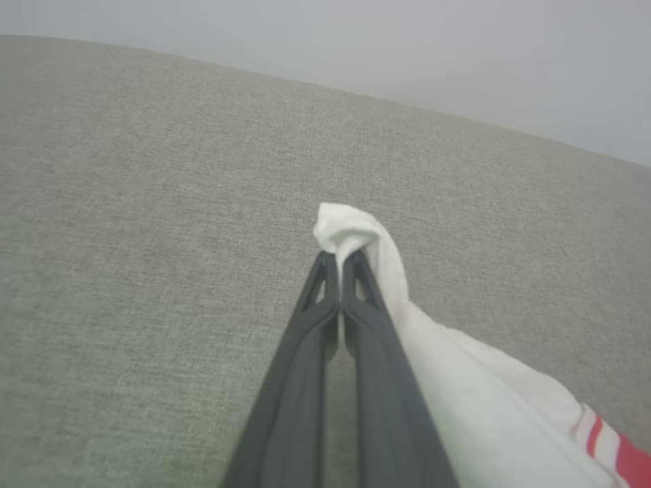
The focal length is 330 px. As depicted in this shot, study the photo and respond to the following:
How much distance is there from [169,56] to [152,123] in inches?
5.17

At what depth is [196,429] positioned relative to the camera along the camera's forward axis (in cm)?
12.3

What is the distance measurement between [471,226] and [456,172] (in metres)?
0.060

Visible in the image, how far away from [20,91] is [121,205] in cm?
15.5

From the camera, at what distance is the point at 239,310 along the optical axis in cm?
15.2

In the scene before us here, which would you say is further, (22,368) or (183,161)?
(183,161)

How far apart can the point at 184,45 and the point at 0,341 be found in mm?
476

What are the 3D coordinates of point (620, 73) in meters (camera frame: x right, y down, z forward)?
(0.437, -0.254, 0.429)

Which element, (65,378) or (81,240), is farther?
(81,240)

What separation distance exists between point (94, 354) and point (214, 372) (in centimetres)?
4.6

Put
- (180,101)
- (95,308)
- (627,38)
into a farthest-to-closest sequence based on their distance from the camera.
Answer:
(627,38) > (180,101) > (95,308)

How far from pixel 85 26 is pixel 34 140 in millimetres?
394

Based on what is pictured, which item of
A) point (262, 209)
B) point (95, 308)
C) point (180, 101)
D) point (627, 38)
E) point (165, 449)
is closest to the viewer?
point (165, 449)

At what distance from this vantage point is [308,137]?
24.9 cm

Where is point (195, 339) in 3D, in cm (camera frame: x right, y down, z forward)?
(-5.3, 3.9, 14.2)

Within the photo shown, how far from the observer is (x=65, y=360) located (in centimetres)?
13.1

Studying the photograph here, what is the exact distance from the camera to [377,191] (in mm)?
216

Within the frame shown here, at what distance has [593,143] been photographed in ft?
1.695

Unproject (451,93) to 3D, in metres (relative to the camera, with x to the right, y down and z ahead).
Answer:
(0.193, -0.232, 0.484)

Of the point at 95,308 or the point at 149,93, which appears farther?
the point at 149,93

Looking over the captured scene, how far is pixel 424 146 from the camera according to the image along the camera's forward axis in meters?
0.272

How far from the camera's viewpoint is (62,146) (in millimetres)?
205

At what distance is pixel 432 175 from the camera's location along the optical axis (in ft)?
0.791
